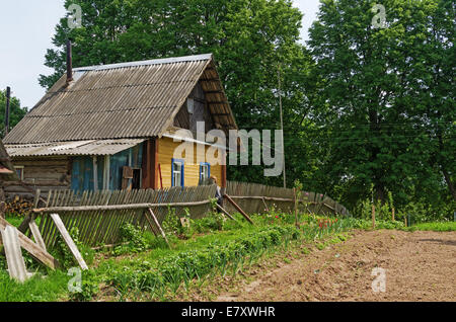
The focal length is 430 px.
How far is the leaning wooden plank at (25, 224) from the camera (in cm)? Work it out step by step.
Edges: (32, 213), (20, 231)
Actual span ≈ 34.9 cm
Span in the image = √((32 − 20)² + (231 − 213)²) = 22 px
Depth = focal length × actual span ÷ span in the image = 430 × 34.9 ÷ 22 = 682.1 cm
